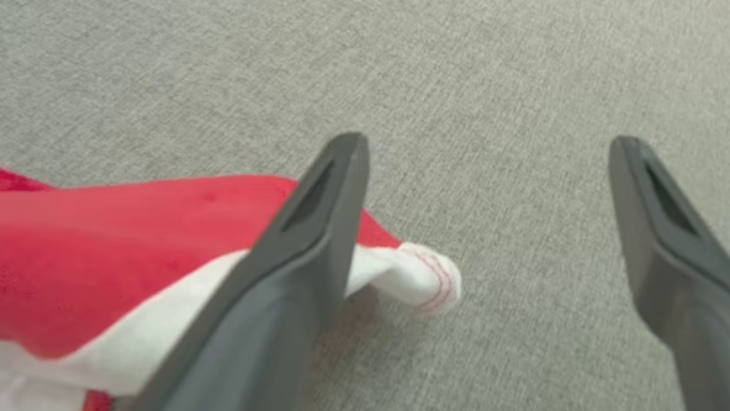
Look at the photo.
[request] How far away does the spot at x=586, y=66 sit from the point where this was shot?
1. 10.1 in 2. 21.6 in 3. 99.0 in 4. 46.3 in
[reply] 1.
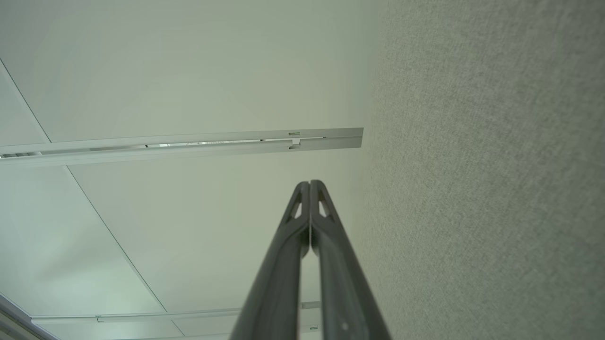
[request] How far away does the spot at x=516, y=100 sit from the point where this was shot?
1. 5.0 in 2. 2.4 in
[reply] 1.
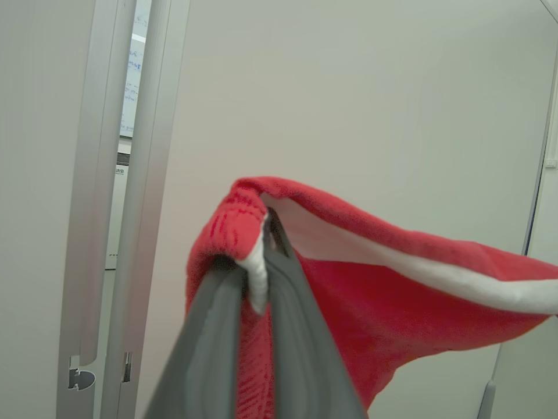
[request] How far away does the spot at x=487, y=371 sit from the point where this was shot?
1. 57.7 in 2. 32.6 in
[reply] 2.
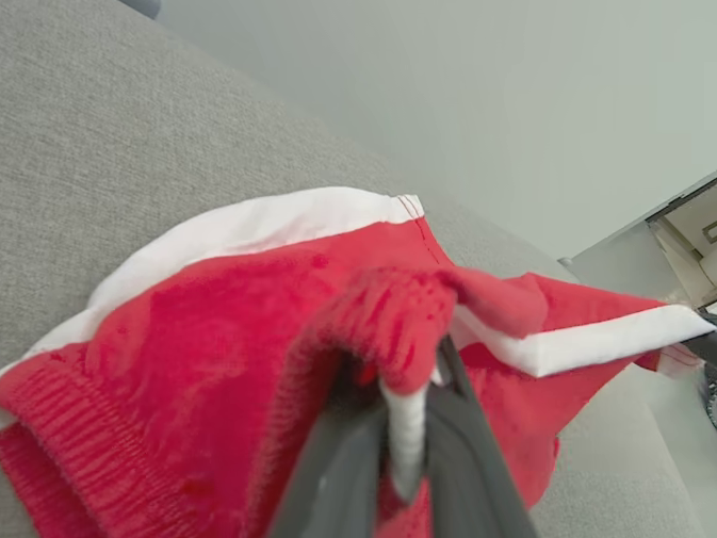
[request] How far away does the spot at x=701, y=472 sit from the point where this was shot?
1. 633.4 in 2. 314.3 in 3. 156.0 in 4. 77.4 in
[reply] 4.
